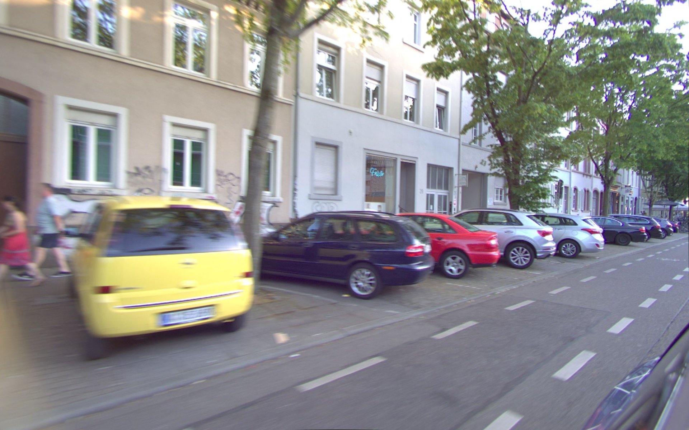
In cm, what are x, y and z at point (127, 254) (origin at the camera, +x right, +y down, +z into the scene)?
(-202, 40, 339)

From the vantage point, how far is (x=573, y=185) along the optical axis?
29.3 meters

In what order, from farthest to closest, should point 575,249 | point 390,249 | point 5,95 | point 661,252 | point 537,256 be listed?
point 661,252, point 575,249, point 537,256, point 5,95, point 390,249

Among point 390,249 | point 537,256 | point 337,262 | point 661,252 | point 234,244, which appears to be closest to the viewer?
point 234,244

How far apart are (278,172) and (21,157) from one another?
20.2 ft

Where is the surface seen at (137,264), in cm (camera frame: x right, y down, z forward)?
(-195, 50, 343)

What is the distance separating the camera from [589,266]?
33.8 ft

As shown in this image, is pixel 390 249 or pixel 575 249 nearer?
pixel 390 249

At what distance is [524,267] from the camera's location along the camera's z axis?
384 inches

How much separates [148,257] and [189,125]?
711cm

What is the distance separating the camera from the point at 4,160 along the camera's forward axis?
7407mm

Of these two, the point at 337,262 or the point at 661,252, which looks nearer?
the point at 337,262

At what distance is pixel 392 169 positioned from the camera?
1549 centimetres

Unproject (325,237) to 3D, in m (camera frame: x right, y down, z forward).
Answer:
(-0.26, 0.48, 6.58)

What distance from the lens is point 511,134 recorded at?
38.8ft

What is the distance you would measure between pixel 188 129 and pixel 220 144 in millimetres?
894

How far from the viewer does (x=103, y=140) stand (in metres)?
8.90

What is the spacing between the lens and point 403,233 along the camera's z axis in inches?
239

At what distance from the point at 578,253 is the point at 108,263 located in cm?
1352

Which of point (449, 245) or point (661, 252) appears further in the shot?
point (661, 252)

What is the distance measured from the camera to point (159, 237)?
146 inches

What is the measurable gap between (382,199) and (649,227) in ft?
42.4

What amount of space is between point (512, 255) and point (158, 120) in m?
10.0
